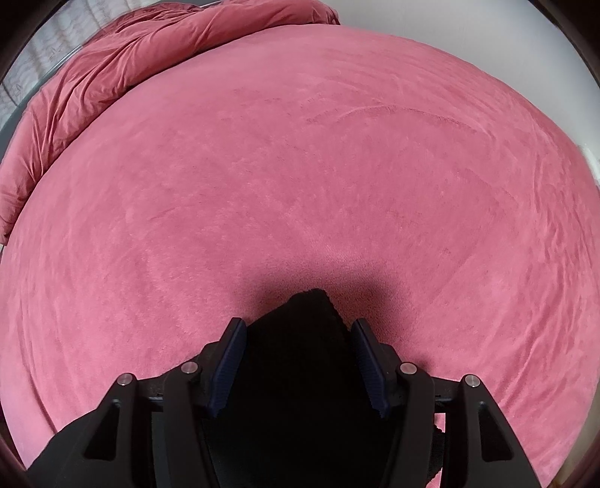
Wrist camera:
how far away is the pink bed seen at 300,169 from the camera in this shot
In cm, please. Tell me briefly. Estimated at 16.9 cm.
Estimate the distance from the camera to the black pants seen at 300,375. In cm, please. Tell me briefly. Around 10.8 cm.
Checking: how far is the surface at 444,291 from my camera right now (cm)? Tell me briefly. The depth is 12.1 cm.
How far into the scene is the surface at 321,345, counting from the camera (cm)? Tell me briefly. Approximately 11.3 cm.
What's the camera-distance offset of the surface at 312,72 beyond the surface at 134,232 (cm)? Tell me briefly. I'd say 8.3 cm.
